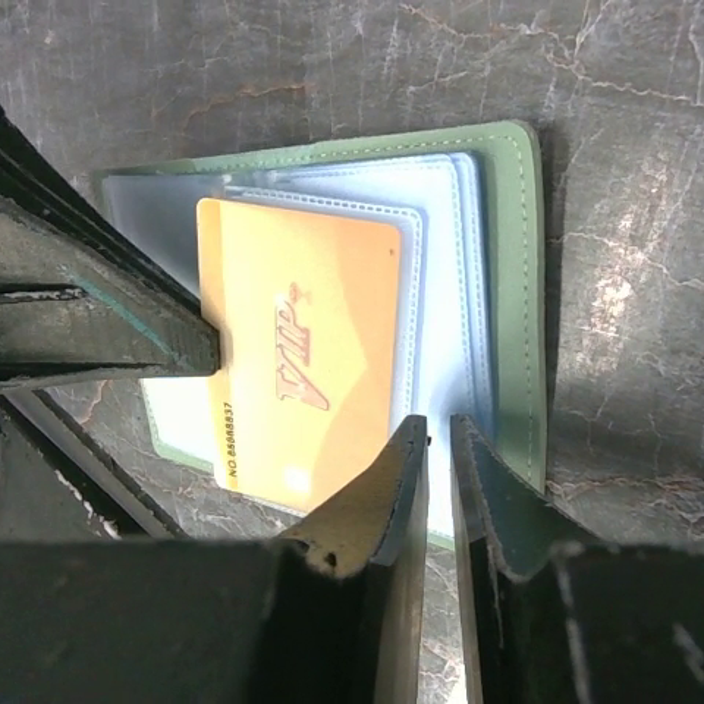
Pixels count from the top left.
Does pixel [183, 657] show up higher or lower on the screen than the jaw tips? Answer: Lower.
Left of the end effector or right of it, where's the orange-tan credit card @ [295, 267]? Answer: Left.
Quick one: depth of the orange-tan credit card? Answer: 15.7 cm.
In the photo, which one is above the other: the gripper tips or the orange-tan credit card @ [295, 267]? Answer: The orange-tan credit card @ [295, 267].
